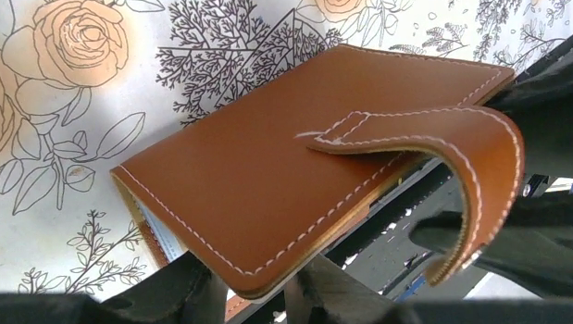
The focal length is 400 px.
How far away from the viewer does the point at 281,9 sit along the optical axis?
6.07 inches

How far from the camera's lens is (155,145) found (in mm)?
128

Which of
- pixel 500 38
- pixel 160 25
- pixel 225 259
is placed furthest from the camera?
pixel 500 38

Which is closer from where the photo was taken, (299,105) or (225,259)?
(225,259)

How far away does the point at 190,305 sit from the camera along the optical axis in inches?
2.81

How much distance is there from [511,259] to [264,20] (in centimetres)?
11.2

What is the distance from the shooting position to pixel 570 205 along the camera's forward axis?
0.090 meters

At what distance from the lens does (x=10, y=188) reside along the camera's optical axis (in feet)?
0.366

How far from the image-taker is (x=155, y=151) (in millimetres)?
124

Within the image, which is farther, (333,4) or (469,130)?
(333,4)

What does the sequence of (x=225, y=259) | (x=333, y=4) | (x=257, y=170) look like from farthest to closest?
(x=333, y=4), (x=257, y=170), (x=225, y=259)

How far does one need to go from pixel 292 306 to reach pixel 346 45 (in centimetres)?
10.8

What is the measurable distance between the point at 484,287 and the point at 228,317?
24.9cm

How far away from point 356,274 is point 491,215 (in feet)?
0.511

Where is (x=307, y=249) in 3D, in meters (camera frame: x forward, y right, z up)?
(0.082, 0.004, -0.018)

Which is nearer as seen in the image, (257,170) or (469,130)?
(469,130)

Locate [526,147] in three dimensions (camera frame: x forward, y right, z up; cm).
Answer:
(12.6, 7.3, 0.4)

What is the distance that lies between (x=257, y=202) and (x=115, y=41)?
7.0cm

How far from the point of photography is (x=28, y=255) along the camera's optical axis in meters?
0.118

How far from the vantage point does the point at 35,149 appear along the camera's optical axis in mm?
113

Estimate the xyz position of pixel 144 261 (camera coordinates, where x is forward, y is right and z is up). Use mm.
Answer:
(144, -53, -37)

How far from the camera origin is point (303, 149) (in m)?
0.109
